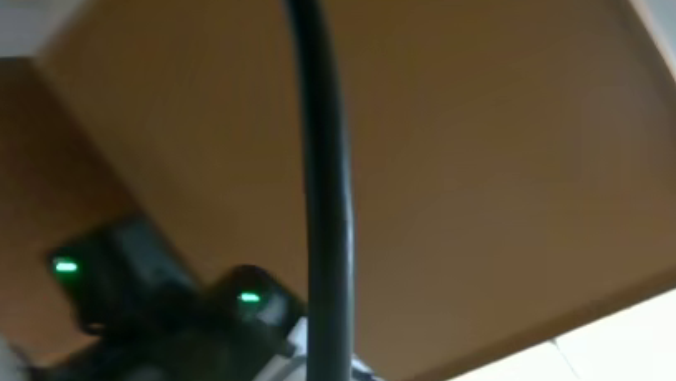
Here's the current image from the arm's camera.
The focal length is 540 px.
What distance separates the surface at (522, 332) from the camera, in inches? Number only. 33.6
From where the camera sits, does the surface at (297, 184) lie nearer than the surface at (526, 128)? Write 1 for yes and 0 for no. 0
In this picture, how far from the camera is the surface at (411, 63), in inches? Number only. 30.9
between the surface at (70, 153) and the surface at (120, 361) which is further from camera surface at (70, 153)
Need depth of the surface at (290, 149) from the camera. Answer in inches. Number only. 34.4
